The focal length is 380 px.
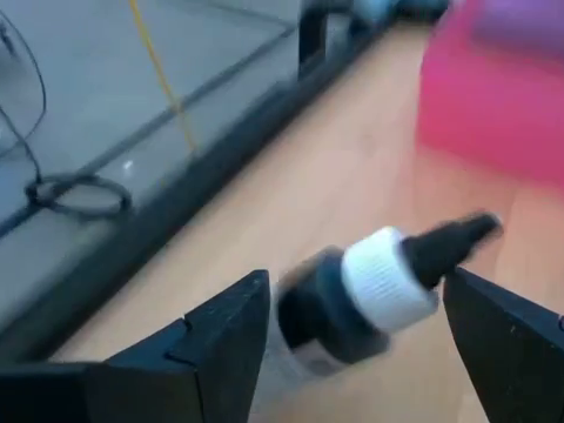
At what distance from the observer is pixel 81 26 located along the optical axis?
2455 millimetres

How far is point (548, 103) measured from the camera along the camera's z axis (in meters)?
0.19

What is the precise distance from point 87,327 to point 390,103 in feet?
0.78

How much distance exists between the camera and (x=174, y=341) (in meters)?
0.07

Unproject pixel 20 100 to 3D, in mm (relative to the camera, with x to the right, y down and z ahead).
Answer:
(-1216, -520, 1900)

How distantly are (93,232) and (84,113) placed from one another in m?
0.76

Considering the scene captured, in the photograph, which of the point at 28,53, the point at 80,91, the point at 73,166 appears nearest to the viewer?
the point at 73,166

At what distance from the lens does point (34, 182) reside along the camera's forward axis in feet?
4.83

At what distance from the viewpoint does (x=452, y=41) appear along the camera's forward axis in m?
0.21

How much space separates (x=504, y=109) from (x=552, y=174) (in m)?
0.05

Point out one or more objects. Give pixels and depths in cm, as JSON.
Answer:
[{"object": "small dark bottle", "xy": [369, 293], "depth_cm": 8.9}]

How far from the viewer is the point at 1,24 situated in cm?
229.3

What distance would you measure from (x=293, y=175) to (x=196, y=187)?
58mm

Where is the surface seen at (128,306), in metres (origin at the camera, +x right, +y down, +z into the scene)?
(-0.068, 0.042, 0.175)

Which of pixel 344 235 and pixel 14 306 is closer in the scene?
pixel 14 306

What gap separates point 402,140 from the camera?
253 mm

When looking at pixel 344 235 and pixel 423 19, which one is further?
pixel 423 19

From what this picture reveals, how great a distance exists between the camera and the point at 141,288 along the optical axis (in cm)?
18.1
